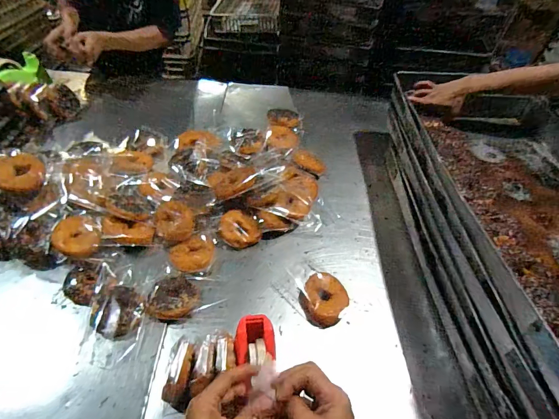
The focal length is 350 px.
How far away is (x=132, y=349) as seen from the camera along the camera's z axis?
2.160ft

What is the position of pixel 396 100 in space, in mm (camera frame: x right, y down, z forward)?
(321, -300, 973)

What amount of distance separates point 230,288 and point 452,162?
559mm

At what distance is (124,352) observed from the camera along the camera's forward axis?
0.653 m

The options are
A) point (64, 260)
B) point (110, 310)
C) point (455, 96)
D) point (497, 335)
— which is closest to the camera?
point (497, 335)

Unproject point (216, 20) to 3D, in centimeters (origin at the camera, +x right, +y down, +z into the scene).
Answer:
(-30.6, -91.7, 171.5)

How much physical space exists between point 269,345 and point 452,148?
0.611 m

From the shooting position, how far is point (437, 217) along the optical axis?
752 millimetres

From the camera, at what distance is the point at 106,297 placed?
2.260 ft

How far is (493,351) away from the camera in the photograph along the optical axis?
1.897ft

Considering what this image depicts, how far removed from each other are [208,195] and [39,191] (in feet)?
1.172

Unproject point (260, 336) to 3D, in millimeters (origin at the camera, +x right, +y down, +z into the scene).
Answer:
(-32, 216, 602)

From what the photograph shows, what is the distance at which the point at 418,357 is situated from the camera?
745 millimetres

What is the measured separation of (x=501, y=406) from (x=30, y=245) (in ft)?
3.003

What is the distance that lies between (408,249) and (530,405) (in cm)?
41.9

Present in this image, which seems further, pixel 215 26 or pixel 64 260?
pixel 215 26

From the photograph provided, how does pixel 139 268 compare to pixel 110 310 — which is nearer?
pixel 110 310

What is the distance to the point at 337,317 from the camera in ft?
2.377

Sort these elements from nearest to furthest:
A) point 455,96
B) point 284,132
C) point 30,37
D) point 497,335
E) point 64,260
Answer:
point 497,335 < point 64,260 < point 455,96 < point 284,132 < point 30,37

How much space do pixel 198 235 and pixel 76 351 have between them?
0.315m

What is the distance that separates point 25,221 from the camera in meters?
0.745

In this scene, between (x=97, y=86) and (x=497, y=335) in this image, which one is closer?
(x=497, y=335)

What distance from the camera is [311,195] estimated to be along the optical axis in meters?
0.911
